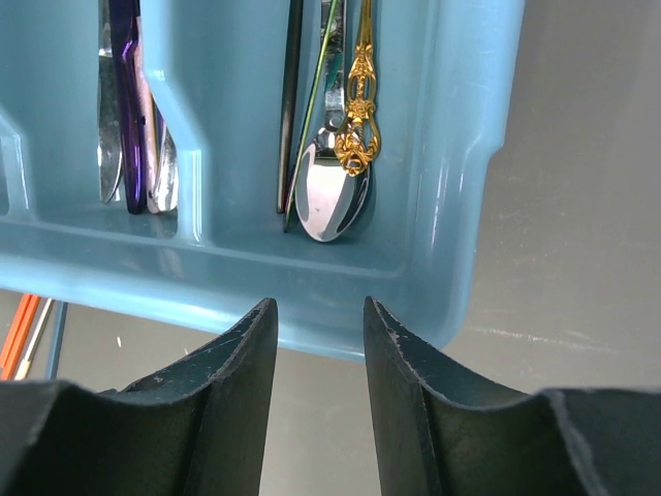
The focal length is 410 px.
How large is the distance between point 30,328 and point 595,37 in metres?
0.43

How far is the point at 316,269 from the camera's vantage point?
0.641ft

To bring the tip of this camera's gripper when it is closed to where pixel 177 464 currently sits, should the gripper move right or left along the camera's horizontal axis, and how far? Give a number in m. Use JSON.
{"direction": "left", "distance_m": 0.018}

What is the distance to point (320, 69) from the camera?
212mm

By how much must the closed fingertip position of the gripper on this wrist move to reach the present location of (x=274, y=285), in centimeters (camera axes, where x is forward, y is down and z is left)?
(3.2, -0.5, 2.1)

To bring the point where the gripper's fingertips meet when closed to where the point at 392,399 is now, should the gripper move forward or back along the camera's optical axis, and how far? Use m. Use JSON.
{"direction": "back", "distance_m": 0.064}

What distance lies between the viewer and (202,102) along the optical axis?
192 mm

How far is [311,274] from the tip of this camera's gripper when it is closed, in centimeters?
4.2

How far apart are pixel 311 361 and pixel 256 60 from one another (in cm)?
18.3

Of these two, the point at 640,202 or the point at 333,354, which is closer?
the point at 333,354

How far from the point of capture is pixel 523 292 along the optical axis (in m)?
0.22

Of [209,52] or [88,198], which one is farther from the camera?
[88,198]

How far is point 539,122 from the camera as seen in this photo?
0.20 meters

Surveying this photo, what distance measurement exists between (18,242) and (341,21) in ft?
0.69

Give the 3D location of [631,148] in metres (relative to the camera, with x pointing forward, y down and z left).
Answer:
(0.191, -0.049, -0.144)

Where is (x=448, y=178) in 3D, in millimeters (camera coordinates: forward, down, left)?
(135, -24, -40)

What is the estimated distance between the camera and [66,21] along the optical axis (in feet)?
0.78

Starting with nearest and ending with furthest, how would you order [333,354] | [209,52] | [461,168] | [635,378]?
[461,168] < [333,354] < [209,52] < [635,378]

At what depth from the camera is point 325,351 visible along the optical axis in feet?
0.52

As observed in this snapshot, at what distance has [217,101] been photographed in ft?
0.66

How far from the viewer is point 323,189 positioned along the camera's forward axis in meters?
0.21

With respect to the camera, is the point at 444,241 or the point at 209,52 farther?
the point at 209,52

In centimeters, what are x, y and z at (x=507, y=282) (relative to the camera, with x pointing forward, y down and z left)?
(22.1, 1.7, -9.7)

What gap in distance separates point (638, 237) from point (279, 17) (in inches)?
8.45

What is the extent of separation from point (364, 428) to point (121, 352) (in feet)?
0.64

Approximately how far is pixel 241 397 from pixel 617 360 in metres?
0.22

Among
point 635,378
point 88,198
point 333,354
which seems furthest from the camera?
point 88,198
